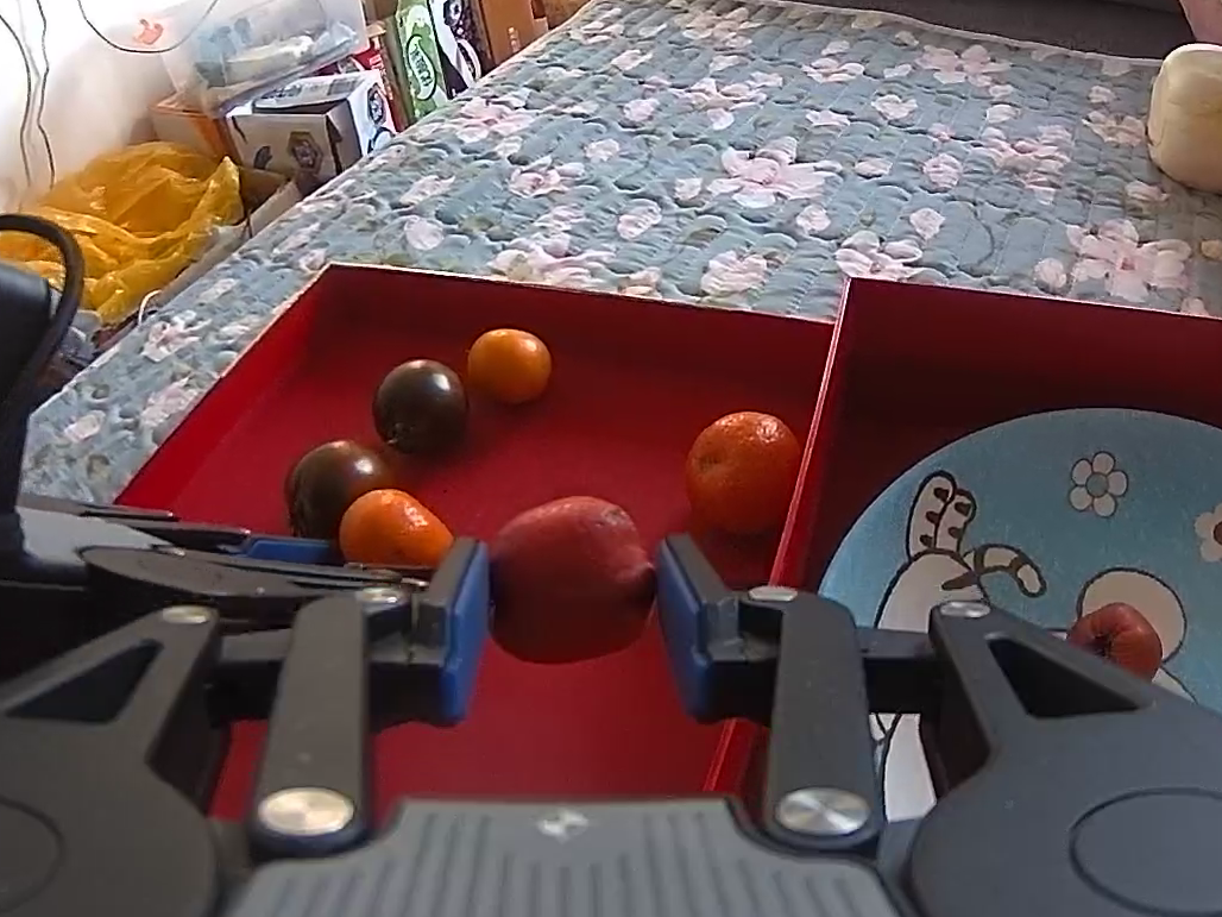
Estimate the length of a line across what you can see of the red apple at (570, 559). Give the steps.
Actual size ≈ 2.6 cm
Endpoints: (569, 497), (574, 663)
Size in pixels = √((574 − 569)² + (663 − 497)²) = 166 px
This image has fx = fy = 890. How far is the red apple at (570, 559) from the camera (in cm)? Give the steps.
Depth = focal length × actual size ÷ size in pixels = 890 × 2.6 ÷ 166 = 13.9 cm
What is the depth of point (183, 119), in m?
1.251
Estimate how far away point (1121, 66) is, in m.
0.520
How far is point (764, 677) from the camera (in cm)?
9.5
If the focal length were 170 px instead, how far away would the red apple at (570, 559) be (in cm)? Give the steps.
Depth = focal length × actual size ÷ size in pixels = 170 × 2.6 ÷ 166 = 2.7 cm
